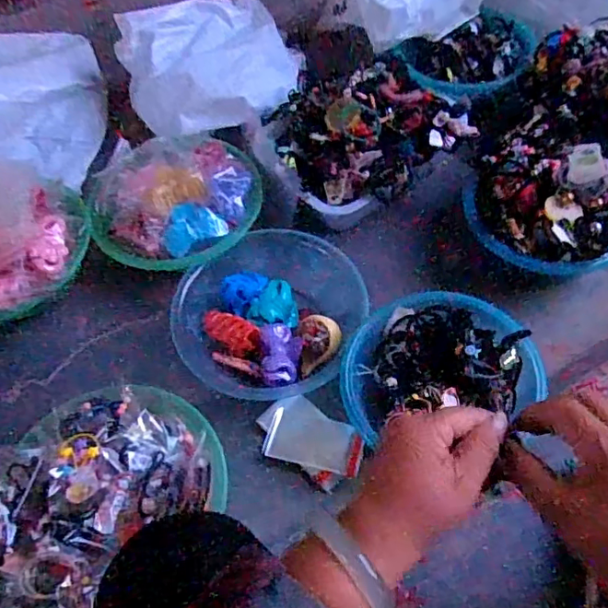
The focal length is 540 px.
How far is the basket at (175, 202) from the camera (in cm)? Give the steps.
Edge pixels: (87, 202), (262, 202)
Real size ≈ 24.1 cm
Apparent size = 262 − 87 = 175 px
Distance = focal length × real size ÷ apparent size = 540 × 24.1 ÷ 175 = 74.4 cm
